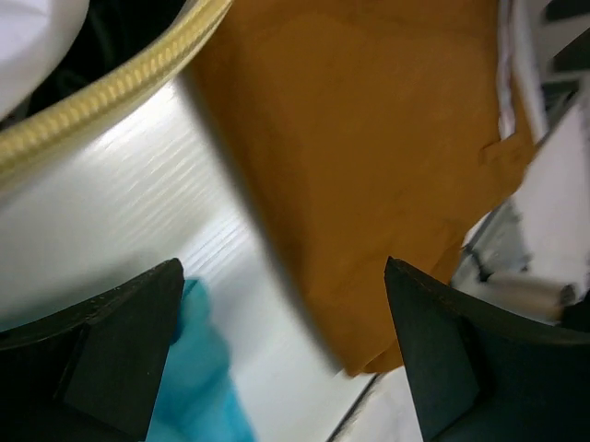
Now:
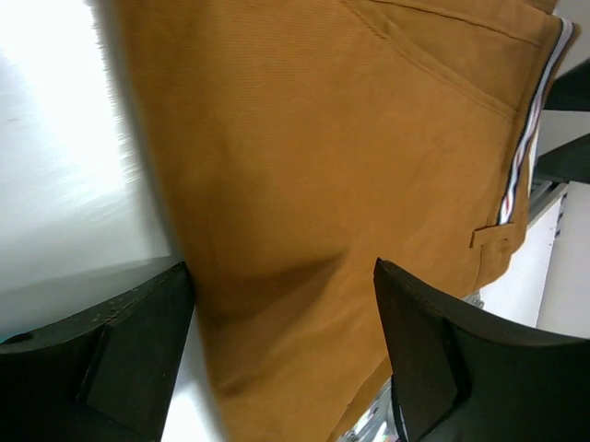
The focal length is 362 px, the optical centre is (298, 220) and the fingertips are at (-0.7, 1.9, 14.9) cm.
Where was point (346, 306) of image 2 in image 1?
[385, 227]
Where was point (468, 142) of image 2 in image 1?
[450, 77]
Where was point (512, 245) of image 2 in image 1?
[523, 156]
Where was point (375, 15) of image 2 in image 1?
[344, 12]
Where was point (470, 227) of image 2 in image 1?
[476, 146]
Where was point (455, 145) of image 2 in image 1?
[439, 83]
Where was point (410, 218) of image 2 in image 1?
[419, 150]
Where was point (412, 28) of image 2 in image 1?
[373, 10]
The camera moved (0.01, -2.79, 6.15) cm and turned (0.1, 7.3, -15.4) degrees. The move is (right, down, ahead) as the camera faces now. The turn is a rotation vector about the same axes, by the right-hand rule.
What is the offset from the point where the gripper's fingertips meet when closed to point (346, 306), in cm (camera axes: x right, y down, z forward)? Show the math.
Same point in image 1: (385, 227)
Lens distortion: small
Without the rotation = (385, 227) rotated by (-0.1, -7.3, 15.4) degrees = (333, 244)
Disparity in y = 244 - 306 = -62 px
Pixels from centre = 244 - 220 = 24 px
Depth = (focal length * move down - pixels from centre * move ahead) / disparity = (362 * (-2.79) - 24 * 6.15) / (-62) = (-1009.98 - 147.6) / (-62) = -1157.58 / (-62) = 18.7 cm
Right of the camera = (x - centre x) * depth / focal length = (346 - 298) * 18.7 / 362 = 2.5 cm
Down from the camera = (y - centre y) * depth / focal length = (306 - 220) * 18.7 / 362 = 4.4 cm
Offset = (right, down, depth) - fingertips = (2.5, 4.4, 18.7) - (-0.7, 1.9, 14.9) = (3.2, 2.5, 3.8) cm
Would closing now pinch that exact spot? no
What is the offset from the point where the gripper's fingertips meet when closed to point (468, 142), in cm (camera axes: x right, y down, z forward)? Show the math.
Same point in image 1: (450, 77)
Lens distortion: small
Without the rotation = (450, 77) rotated by (-0.1, -7.3, 15.4) degrees = (429, 122)
Disparity in x = 429 - 468 = -39 px
Pixels from centre = 429 - 298 = 131 px
Depth = (focal length * move right - pixels from centre * move ahead) / disparity = (362 * 0.01 - 131 * 6.15) / (-39) = (3.62 - 805.65) / (-39) = -802.03 / (-39) = 20.6 cm
Right of the camera = (x - centre x) * depth / focal length = (468 - 298) * 20.6 / 362 = 9.7 cm
Down from the camera = (y - centre y) * depth / focal length = (142 - 220) * 20.6 / 362 = -4.4 cm
Offset = (right, down, depth) - fingertips = (9.7, -4.4, 20.6) - (-0.7, 1.9, 14.9) = (10.4, -6.3, 5.7) cm
Would closing now pinch that exact spot? no
